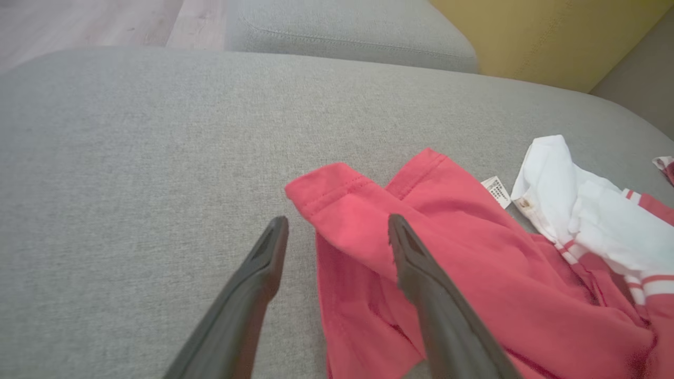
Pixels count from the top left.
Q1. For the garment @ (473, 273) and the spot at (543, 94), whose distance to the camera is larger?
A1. In terms of distance to the camera, between the garment @ (473, 273) and the spot at (543, 94) the larger belongs to the spot at (543, 94).

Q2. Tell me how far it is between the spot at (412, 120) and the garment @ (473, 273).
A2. Between the spot at (412, 120) and the garment @ (473, 273), the distance is 18.5 centimetres.

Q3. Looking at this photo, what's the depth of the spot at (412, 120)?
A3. The spot at (412, 120) lies at roughly 26.1 centimetres from the camera.

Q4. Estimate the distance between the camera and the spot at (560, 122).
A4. The range from the camera to the spot at (560, 122) is 33.0 centimetres.

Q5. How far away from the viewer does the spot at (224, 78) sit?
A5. From where the picture was taken, the spot at (224, 78) is about 25.5 centimetres away.

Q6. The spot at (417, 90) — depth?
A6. The depth of the spot at (417, 90) is 30.9 centimetres.

